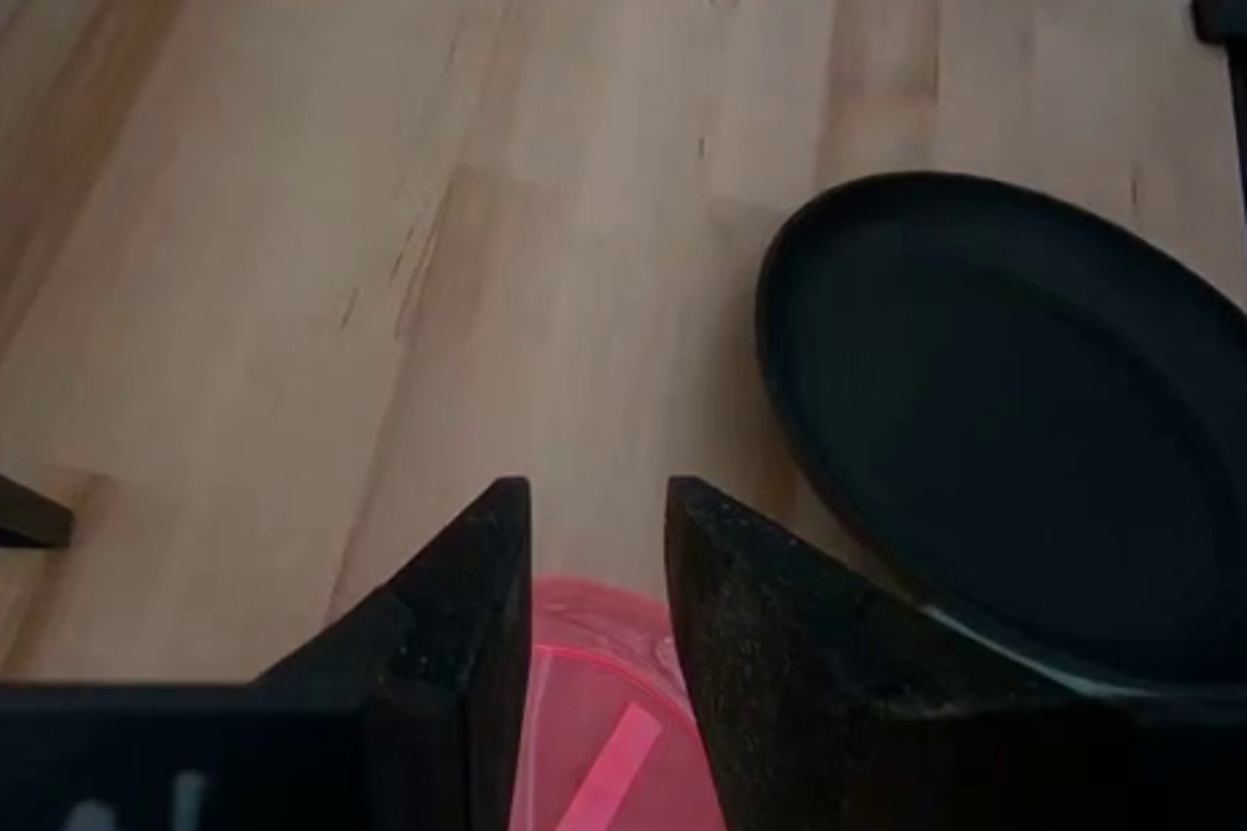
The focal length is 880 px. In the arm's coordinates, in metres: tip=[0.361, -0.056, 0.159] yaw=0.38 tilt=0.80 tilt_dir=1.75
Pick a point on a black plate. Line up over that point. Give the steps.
Black plate: pixel (1059, 433)
Where the gripper would land: (453, 667)
Offset right in the image ≈ 0.201 m
Offset up in the image ≈ 0.076 m
Image right, in the arm's axes = (cos(yaw), sin(yaw)) = (cos(0.38), sin(0.38)) = (0.929, 0.371)
Image up, in the arm's axes = (-sin(yaw), cos(yaw)) = (-0.371, 0.929)
Move = offset right × image right + offset up × image up = 0.201 × (0.929, 0.371) + 0.076 × (-0.371, 0.929) = (0.159, 0.145) m
Goal = tip + move = (0.361, -0.056) + (0.159, 0.145) = (0.520, 0.089) m
Distance to move = √(0.159² + 0.145²) = 0.215 m
Already lined up (within 0.02 m)? 0.215 ≥ 0.02, so no
